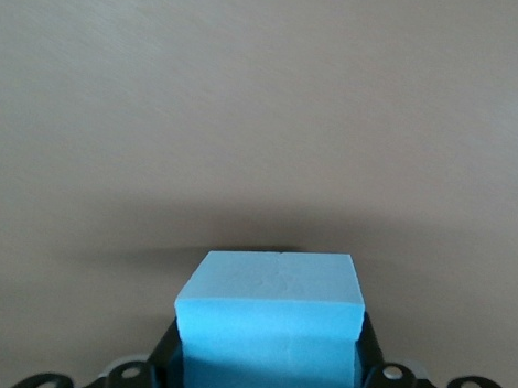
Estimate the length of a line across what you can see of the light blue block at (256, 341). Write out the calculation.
Real span ~ 5.5 cm
Edge pixels: (182, 341), (355, 341)
Span in pixels = 355 - 182 = 173 px
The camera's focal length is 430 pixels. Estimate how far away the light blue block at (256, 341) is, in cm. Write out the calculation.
Depth = focal length * real span / span in pixels = 430 * 5.5 / 173 = 13.7 cm
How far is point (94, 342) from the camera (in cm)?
19.8
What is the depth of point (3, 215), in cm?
18.5
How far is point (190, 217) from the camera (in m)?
0.20
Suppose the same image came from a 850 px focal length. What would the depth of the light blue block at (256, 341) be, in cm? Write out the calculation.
Depth = focal length * real span / span in pixels = 850 * 5.5 / 173 = 27.0 cm
